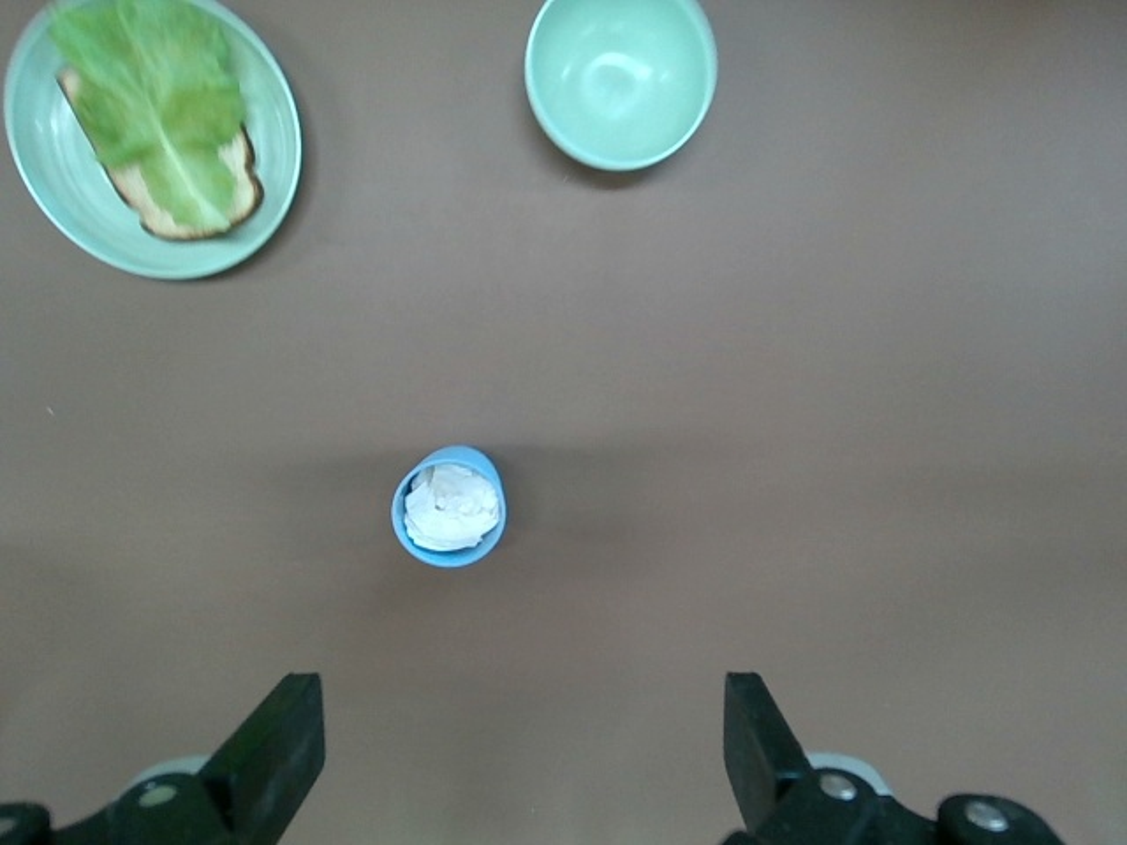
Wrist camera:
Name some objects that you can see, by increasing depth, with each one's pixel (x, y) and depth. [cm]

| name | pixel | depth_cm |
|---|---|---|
| green lettuce leaf | [159, 94] | 46.8 |
| mint green plate | [55, 161] | 49.1 |
| bread slice | [238, 155] | 49.8 |
| crumpled white paper | [448, 507] | 50.0 |
| blue cup | [469, 456] | 51.2 |
| mint green bowl | [618, 85] | 51.9 |

